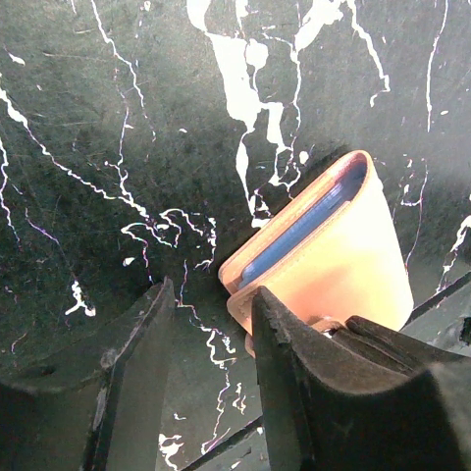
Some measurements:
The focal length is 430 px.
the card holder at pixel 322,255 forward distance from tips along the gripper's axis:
13 millimeters
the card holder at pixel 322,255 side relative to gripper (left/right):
right
